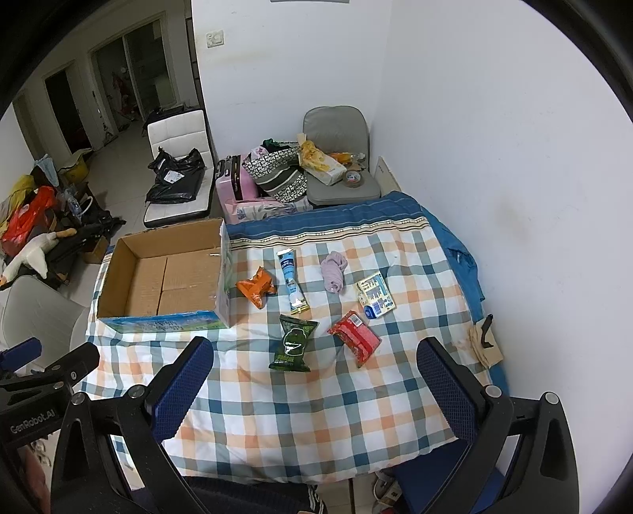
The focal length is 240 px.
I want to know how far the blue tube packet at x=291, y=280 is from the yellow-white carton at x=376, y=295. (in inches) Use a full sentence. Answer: As the crow flies, the blue tube packet at x=291, y=280 to the yellow-white carton at x=376, y=295 is 8 inches.
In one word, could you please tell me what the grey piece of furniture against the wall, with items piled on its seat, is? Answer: Chair
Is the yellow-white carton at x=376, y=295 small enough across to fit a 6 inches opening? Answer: yep
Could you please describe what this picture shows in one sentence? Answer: A robot's or hand-held device's grippers are in front of a table covered with a checked cloth, which holds an open cardboard box, several small packets and other little items, with cluttered chairs in the room behind.
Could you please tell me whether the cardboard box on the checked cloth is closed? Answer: No, the box is open.
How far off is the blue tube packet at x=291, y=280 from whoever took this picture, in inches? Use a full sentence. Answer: The estimated depth of the blue tube packet at x=291, y=280 from the camera is 23 inches.
